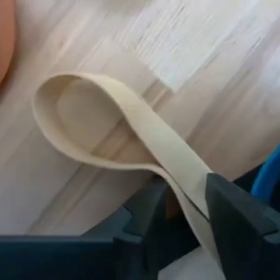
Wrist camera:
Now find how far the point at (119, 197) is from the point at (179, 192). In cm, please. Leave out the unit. 3.2
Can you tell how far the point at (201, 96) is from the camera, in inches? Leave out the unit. 4.3
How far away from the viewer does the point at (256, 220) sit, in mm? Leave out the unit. 63
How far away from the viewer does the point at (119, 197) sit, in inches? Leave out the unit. 4.6
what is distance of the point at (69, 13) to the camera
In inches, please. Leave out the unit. 4.7
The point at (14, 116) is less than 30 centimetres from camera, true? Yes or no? Yes
